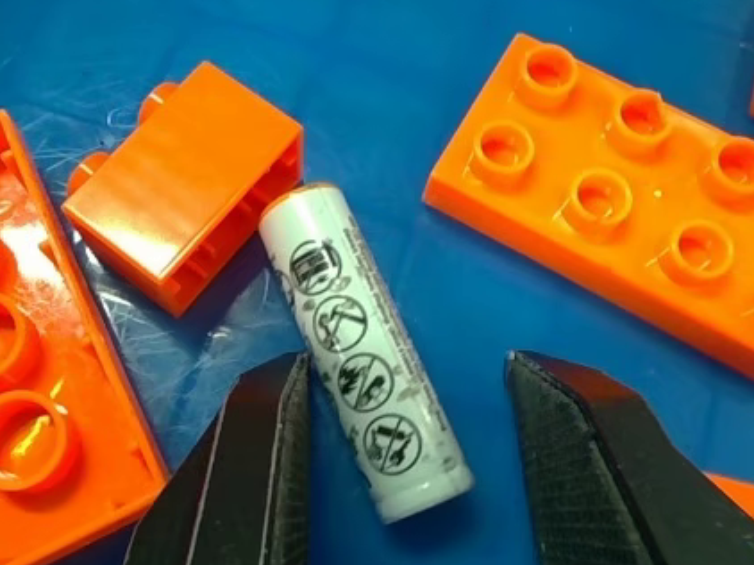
<question>I'd like to know the width of the battery near (367,351).</question>
<answer>0.013 meters.</answer>
<question>Give the depth of the battery near (367,351) relative to the camera.
A: 0.140 meters
B: 0.043 meters
C: 0.094 meters
D: 0.064 meters</question>
<answer>C</answer>
<question>How long is the battery near (367,351) at its longest point?
A: 0.101 meters
B: 0.022 meters
C: 0.047 meters</question>
<answer>C</answer>
